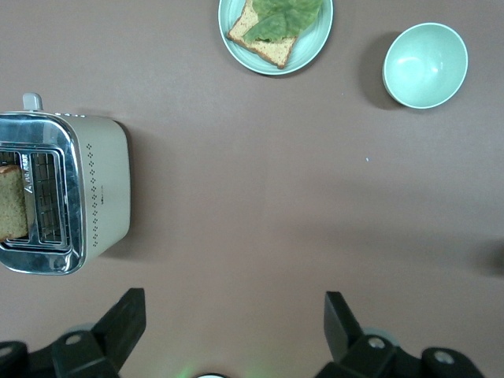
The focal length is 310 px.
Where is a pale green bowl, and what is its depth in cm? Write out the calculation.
Location: (425, 64)
Endpoints: (389, 47), (461, 83)
Apparent size = √((461 - 389)² + (83 - 47)²) = 80 px
Real size ≈ 13.7 cm
Depth = focal length · real size / apparent size = 310 · 13.7 / 80 = 53.1 cm
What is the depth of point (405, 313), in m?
0.642
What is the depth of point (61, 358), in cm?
9.4
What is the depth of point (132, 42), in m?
0.569
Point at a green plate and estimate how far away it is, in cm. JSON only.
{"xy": [315, 43], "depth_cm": 54.2}
